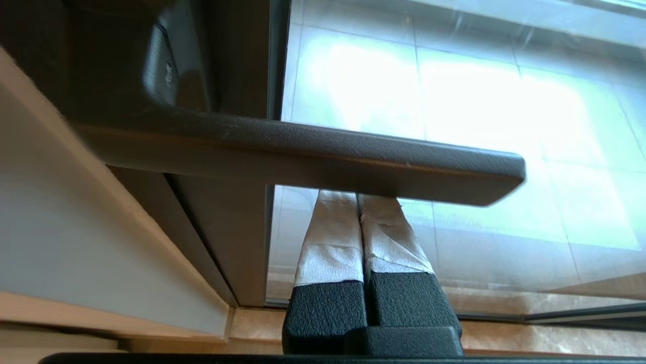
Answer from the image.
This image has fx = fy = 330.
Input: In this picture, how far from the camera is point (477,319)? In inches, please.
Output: 48.4 inches
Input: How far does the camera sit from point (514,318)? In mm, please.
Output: 1231 millimetres
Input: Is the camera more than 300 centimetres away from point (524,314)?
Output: no
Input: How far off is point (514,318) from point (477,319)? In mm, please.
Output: 141 millimetres
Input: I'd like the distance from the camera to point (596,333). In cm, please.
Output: 121.7 centimetres
